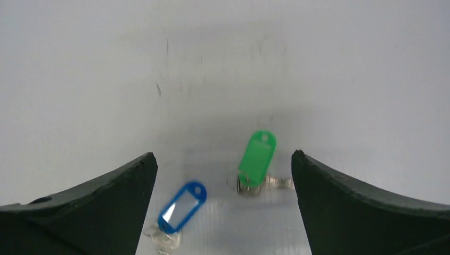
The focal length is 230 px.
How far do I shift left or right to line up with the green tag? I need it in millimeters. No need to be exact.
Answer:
Right by 27 millimeters
